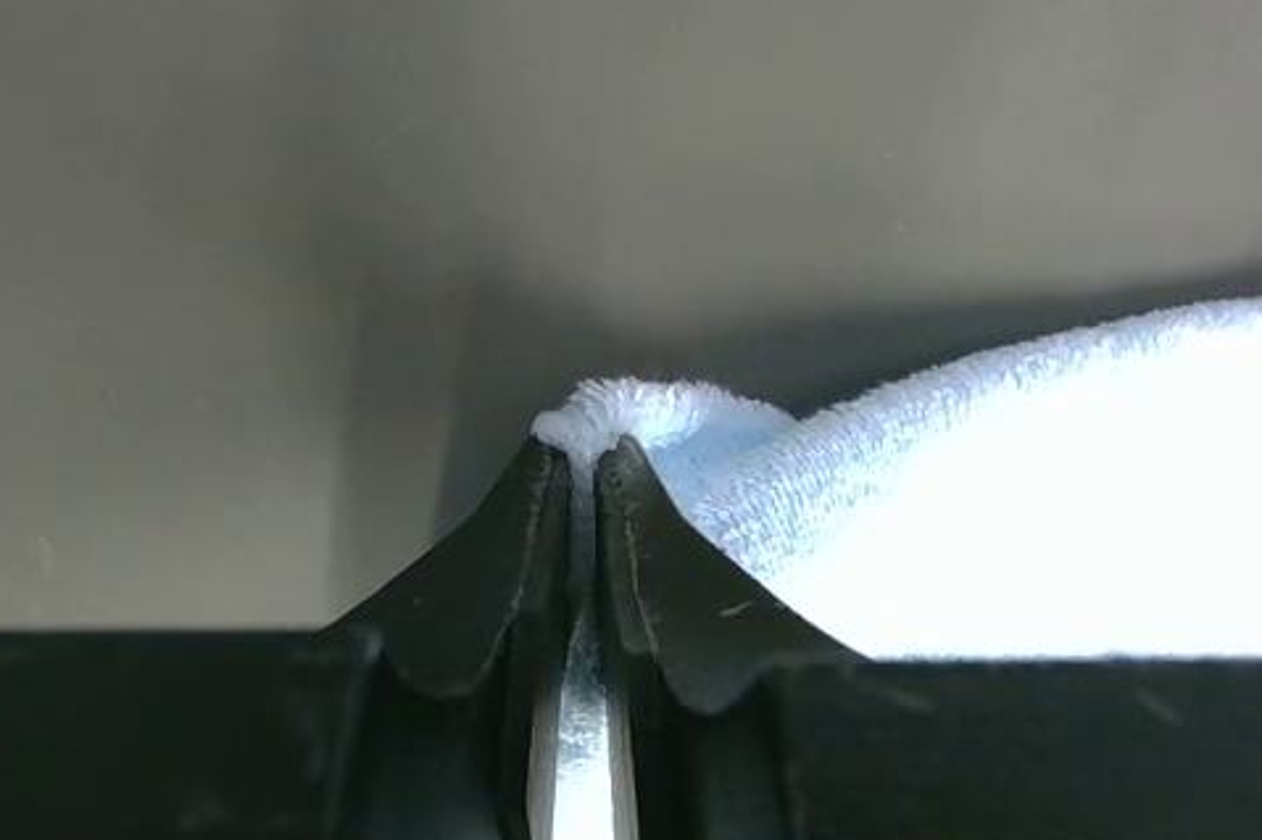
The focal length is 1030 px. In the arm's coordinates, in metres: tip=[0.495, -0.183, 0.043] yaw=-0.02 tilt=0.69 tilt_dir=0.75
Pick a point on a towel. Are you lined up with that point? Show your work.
Towel: at (1173, 483)
Where the gripper would land, going straight down: (510, 397)
Offset right in the picture: about 0.166 m
Offset up in the picture: about -0.059 m
Picture right, in the arm's axes = (cos(yaw), sin(yaw)) = (cos(-0.02), sin(-0.02)) = (1.000, -0.020)
Picture up, in the arm's axes = (-sin(yaw), cos(yaw)) = (0.020, 1.000)
Move = offset right * picture right + offset up * picture up = 0.166 * (1.000, -0.020) + (-0.059) * (0.020, 1.000) = (0.165, -0.062) m
New position = tip + move = (0.495, -0.183) + (0.165, -0.062) = (0.660, -0.245) m
Distance to move = sqrt(0.165^2 + (-0.062)^2) = 0.176 m
Lined up (within 0.02 m)? 0.176 >= 0.02, so no
